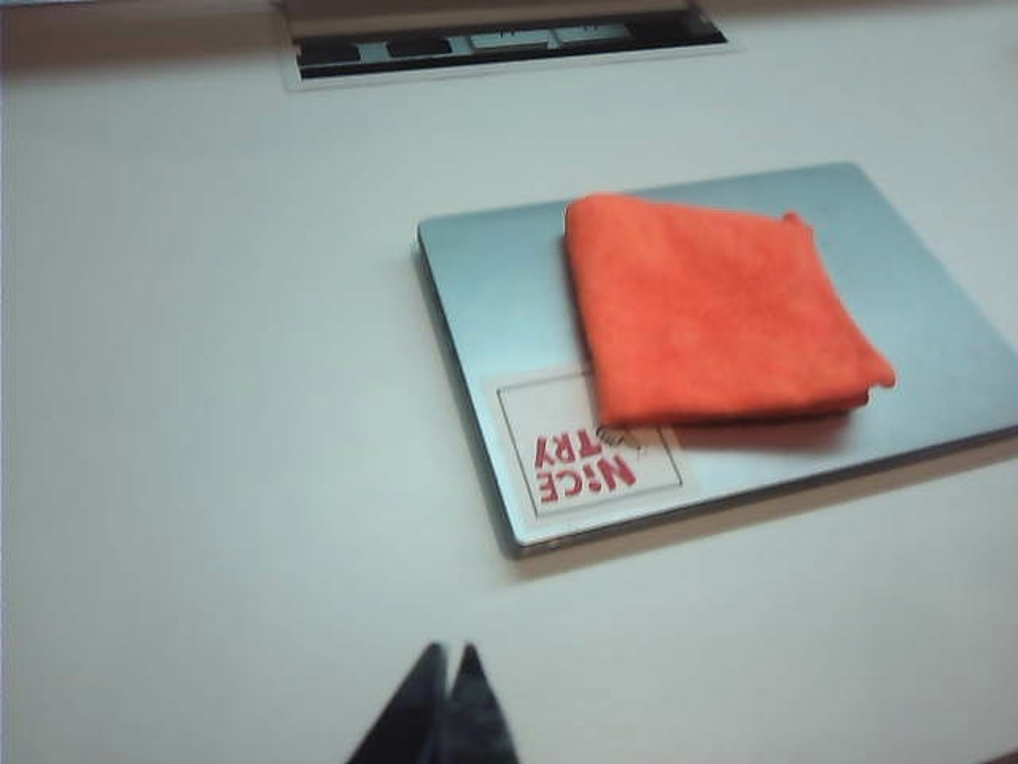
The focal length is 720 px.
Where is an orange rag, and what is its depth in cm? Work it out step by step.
Position in the image: (714, 309)
Opposite edges: (577, 312), (837, 296)
Span in the image = sqrt((837 - 577)**2 + (312 - 296)**2) = 260 px
Real span ~ 15.5 cm
Depth = focal length * real span / span in the image = 720 * 15.5 / 260 = 42.9 cm
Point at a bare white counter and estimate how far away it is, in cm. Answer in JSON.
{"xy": [207, 398], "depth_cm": 38.7}
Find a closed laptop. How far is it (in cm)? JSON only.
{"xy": [937, 343], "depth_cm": 43.0}
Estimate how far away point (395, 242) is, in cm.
47.0
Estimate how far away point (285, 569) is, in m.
0.34
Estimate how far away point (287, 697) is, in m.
0.30
